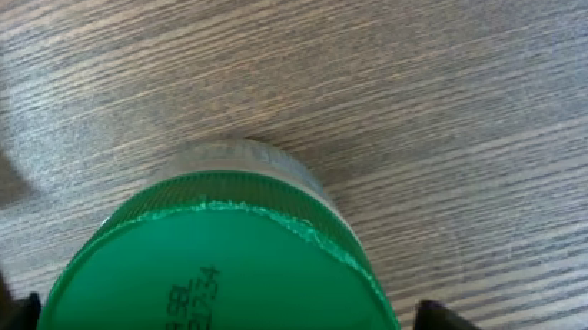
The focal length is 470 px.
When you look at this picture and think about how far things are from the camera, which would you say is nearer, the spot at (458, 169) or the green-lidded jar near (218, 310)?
green-lidded jar near (218, 310)
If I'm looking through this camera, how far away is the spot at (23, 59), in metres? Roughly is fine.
0.15
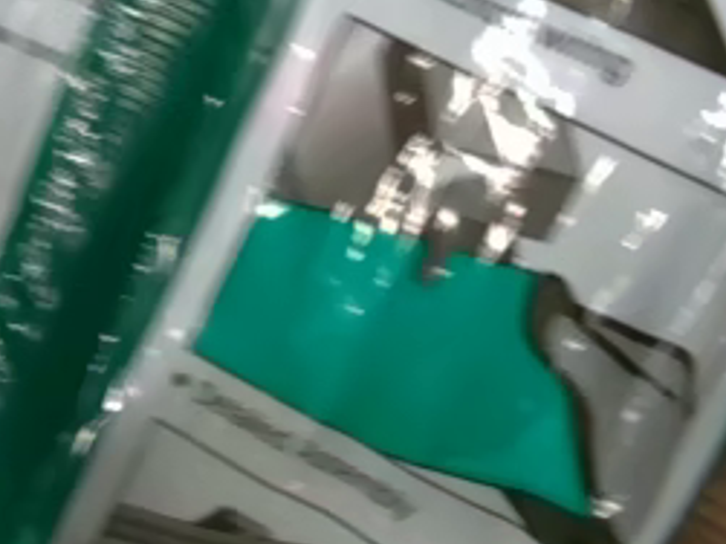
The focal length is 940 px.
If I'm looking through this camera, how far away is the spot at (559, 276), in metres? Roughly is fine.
0.10
